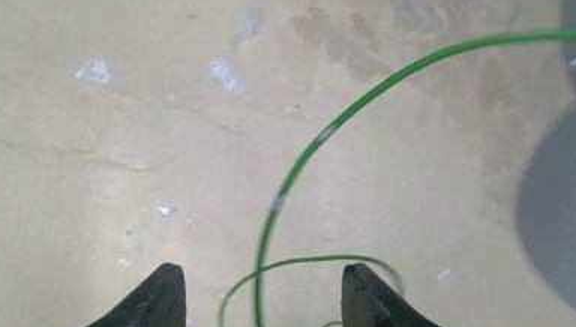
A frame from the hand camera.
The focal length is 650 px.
### Tell me how far into the scene pixel (107, 287) sits, measured from the camera.
29.9 centimetres

### the depth at pixel (300, 161)?
35.5 centimetres

### how far pixel (425, 263) from pixel (212, 17)
18.3 centimetres

### Give the 3D distance separating pixel (107, 287) and pixel (336, 9).
21.8 centimetres

### How far apart, point to point, are pixel (83, 264) and pixel (300, 161)?
12.6 centimetres

### What is the depth value of pixel (212, 17)?
38.0 centimetres

### How far back from the lens is pixel (333, 165)?
36.0 centimetres

### How far is pixel (83, 264) from where the picture was taken?
30.0 centimetres

